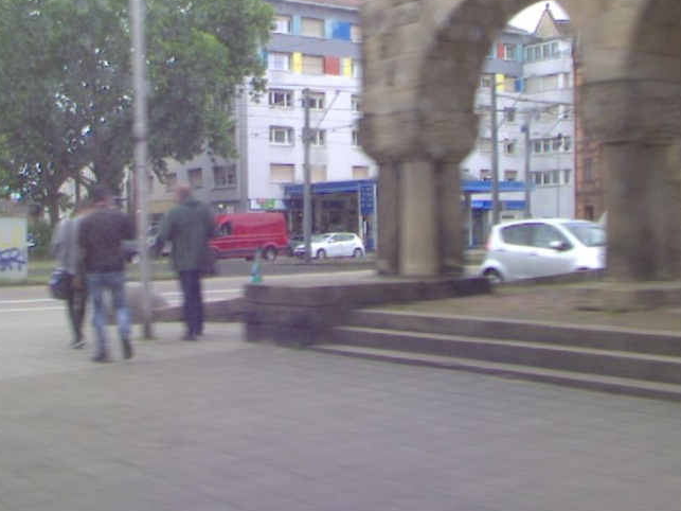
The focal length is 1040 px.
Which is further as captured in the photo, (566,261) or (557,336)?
(566,261)

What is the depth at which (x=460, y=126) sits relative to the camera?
40.6ft

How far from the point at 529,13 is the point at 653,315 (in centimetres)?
392

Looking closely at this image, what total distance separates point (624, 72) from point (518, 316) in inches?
93.8

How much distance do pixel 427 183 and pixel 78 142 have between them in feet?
188

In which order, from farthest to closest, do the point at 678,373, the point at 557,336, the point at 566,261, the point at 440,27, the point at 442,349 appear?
the point at 566,261 → the point at 440,27 → the point at 442,349 → the point at 557,336 → the point at 678,373

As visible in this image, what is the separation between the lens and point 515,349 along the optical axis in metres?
9.13

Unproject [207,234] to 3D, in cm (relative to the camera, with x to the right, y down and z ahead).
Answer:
(-159, -23, 1218)

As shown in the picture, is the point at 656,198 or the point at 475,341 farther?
the point at 656,198

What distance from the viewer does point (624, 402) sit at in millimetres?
7822

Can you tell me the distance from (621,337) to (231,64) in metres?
49.2

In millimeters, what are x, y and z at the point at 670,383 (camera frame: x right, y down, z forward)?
(2416, 912, 8017)

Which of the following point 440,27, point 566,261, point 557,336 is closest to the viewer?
point 557,336

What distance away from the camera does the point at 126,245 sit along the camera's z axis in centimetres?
1039

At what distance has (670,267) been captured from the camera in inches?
409

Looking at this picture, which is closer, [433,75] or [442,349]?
[442,349]

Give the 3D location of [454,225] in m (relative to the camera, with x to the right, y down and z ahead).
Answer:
(1.32, -0.34, 12.52)

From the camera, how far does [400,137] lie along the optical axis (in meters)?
12.2

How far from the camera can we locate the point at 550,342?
9.21 metres

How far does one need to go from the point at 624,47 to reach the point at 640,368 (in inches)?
126

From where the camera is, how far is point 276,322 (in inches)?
445

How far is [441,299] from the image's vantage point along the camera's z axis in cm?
1205

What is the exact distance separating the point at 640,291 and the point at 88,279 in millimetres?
5317
